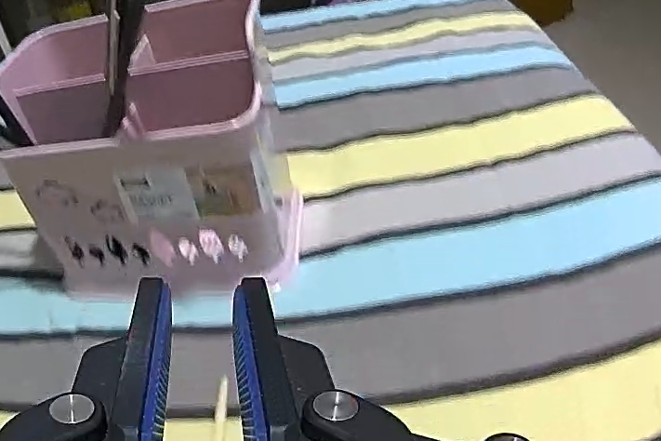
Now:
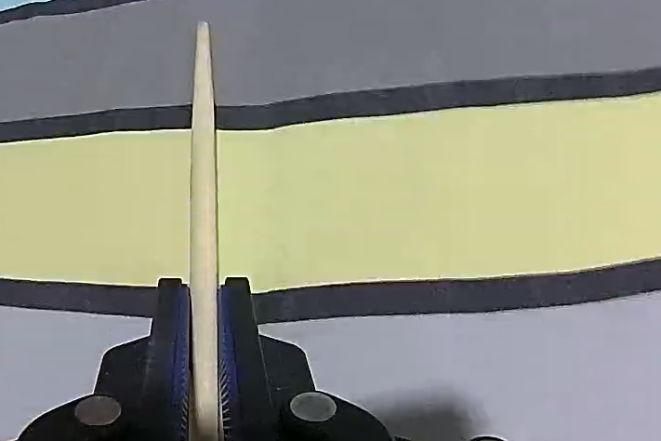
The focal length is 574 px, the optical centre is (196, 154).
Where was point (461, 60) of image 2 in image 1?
[446, 370]
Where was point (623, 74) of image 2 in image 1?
[544, 365]
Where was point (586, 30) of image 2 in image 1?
[523, 341]
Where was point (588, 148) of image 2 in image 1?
[519, 412]
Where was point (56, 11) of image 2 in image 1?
[188, 333]
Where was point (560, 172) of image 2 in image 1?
[501, 428]
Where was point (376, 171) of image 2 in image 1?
hidden
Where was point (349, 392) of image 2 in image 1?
out of view
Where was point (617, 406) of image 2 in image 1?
out of view
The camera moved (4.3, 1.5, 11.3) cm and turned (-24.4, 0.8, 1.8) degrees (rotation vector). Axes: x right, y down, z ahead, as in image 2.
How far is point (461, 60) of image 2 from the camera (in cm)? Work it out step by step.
Same point in image 1: (446, 370)
Lens distortion: too large to triangulate
Estimated depth ~ 13.9 cm
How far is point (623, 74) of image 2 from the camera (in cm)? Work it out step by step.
Same point in image 1: (544, 365)
Lens distortion: too large to triangulate
Estimated depth ~ 12.1 cm
